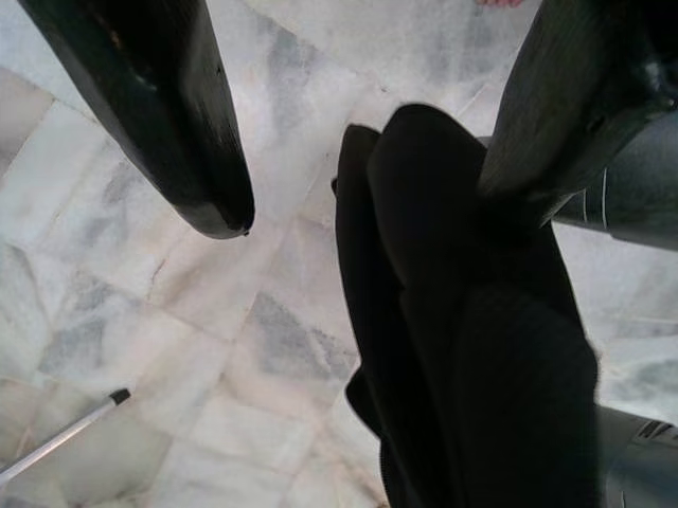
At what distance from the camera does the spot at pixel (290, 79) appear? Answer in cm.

76 cm

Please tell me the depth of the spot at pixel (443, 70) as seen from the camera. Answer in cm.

76 cm

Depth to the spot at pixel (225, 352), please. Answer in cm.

90 cm

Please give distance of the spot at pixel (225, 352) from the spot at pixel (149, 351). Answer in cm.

16 cm

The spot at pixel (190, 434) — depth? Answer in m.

0.94 m

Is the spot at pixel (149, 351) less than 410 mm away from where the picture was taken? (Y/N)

N

